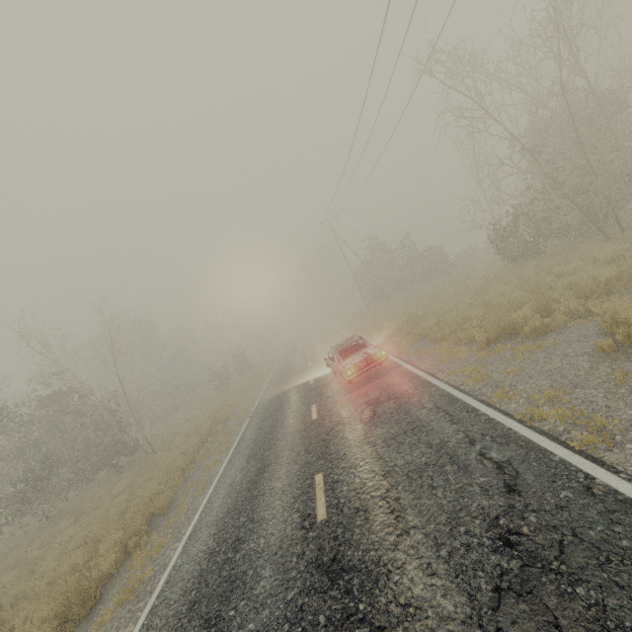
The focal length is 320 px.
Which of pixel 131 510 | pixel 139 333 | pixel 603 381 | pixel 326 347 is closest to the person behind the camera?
pixel 603 381

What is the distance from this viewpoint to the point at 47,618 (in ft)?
22.0

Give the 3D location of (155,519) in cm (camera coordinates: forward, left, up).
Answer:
(991, 503, -639)

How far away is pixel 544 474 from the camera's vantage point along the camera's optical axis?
163 inches

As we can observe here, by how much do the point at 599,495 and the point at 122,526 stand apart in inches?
466

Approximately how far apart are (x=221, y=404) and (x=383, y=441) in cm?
1910

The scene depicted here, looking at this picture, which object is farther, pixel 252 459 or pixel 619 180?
pixel 619 180

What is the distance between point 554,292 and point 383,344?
7.72 m

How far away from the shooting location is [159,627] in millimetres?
5043

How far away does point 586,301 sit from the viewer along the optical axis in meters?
9.15

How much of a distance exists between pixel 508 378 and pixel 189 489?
416 inches

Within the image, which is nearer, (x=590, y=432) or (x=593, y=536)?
(x=593, y=536)

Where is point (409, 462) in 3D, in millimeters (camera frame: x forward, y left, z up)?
(5695, -1682, -2643)

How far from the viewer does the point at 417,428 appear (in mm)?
6715

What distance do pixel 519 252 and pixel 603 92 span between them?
714 cm

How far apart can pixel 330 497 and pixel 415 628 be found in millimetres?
2845

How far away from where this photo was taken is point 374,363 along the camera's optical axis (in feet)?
36.5

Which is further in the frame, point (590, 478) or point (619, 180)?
point (619, 180)

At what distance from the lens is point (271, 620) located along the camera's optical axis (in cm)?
402

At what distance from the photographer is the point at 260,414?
15141 mm

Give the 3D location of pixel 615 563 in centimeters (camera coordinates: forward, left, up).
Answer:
(286, -271, -224)

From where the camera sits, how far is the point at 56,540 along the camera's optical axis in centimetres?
1239

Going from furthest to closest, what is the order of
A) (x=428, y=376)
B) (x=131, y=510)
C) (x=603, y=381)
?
(x=131, y=510), (x=428, y=376), (x=603, y=381)
